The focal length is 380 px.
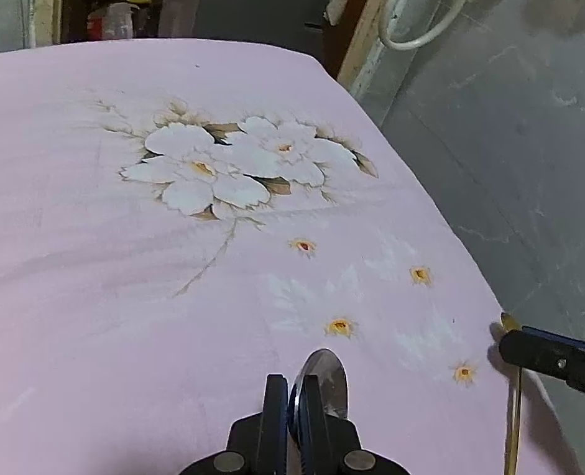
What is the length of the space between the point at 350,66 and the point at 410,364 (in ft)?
2.86

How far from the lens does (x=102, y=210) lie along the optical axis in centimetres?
19.7

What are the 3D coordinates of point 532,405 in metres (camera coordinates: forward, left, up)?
(0.181, -0.145, -0.095)

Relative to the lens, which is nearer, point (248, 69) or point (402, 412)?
point (402, 412)

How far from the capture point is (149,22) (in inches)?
55.10

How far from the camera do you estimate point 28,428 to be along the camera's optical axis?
0.11 meters

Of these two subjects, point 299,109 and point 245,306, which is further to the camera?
point 299,109

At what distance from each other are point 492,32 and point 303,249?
740 millimetres

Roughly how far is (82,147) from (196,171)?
84 millimetres

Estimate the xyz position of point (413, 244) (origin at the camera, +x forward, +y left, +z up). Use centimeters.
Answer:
(23.7, -7.7, -0.3)

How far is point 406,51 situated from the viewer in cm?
83.6

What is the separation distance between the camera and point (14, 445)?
10.2 cm

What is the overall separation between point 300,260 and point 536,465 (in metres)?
0.18

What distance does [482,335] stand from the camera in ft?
0.68

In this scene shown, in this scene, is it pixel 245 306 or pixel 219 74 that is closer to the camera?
pixel 245 306

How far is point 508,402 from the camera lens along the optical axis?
0.18m

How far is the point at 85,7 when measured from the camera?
111.9cm

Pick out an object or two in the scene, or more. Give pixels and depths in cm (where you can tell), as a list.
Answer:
- silver spoon [330, 377]
- gold spoon [514, 415]: 17.2 cm
- table [47, 228]: 17.6 cm
